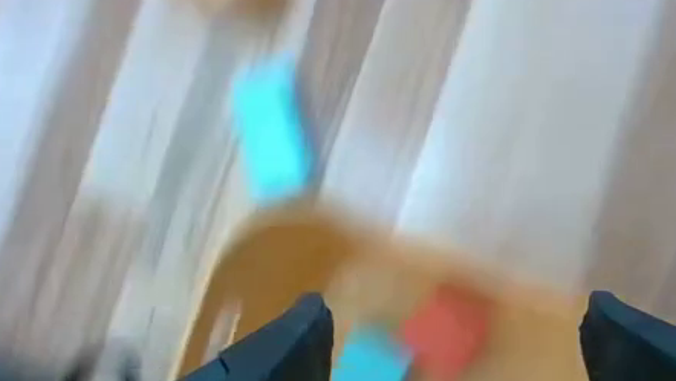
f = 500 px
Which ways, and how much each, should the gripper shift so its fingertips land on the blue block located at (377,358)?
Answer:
Seen from the gripper's frame, the fingertips reach the blue block located at (377,358) by moving 3 centimeters left, 8 centimeters down and 10 centimeters forward.
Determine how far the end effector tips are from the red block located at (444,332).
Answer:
From the fingertips, the distance to the red block located at (444,332) comes to 11 centimeters.
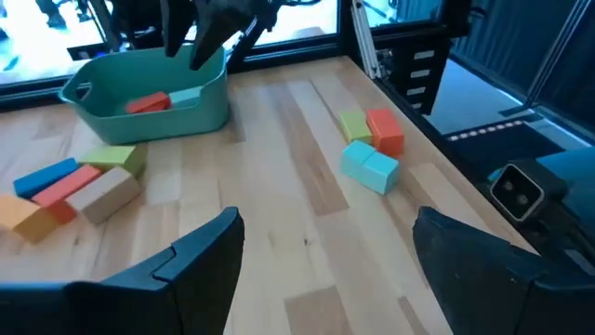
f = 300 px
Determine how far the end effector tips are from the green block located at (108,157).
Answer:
From the fingertips, the distance to the green block located at (108,157) comes to 35 centimeters.
